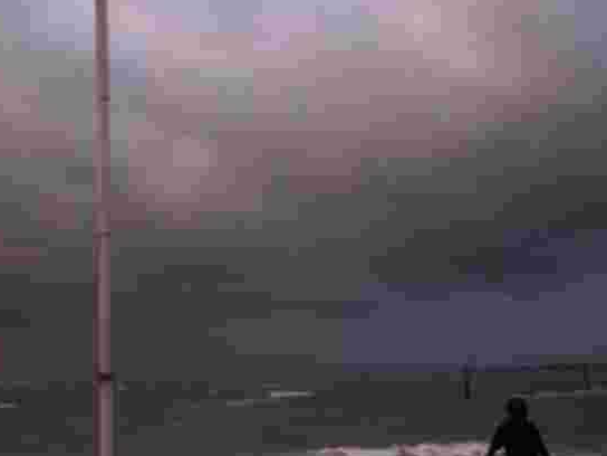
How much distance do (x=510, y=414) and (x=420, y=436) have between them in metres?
31.6

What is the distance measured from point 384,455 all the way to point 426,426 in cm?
1687

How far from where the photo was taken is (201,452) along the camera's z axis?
3609 centimetres

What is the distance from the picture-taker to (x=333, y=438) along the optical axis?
1627 inches

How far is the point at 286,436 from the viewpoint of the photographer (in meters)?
43.4

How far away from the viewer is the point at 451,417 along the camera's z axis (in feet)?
187

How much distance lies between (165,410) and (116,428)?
18756mm

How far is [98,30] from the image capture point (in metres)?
10.00

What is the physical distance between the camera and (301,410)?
220 feet

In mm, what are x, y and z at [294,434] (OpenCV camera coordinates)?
(-486, 10294, 44933)

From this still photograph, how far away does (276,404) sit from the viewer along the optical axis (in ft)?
259

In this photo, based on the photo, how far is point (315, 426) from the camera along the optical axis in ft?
164

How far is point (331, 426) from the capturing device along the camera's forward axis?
4951cm

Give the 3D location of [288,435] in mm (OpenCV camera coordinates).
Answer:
(-751, 10171, 44139)

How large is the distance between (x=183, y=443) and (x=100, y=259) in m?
33.4

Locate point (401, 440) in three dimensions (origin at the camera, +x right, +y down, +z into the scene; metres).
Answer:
(4.36, 9.54, 40.59)
